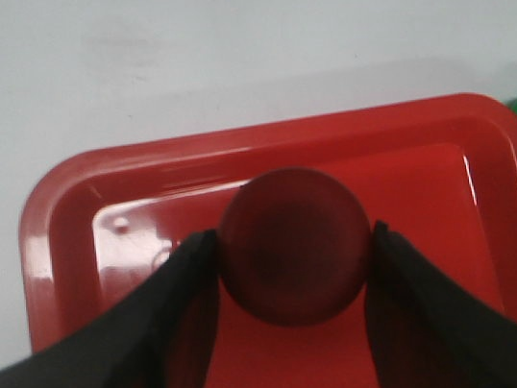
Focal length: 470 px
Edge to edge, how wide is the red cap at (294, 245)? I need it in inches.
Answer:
1.4 inches
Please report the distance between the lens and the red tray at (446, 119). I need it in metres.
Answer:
0.264 metres
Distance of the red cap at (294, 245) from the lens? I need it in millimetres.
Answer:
112 millimetres
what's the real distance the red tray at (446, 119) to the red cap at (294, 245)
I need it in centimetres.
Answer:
17.9 centimetres
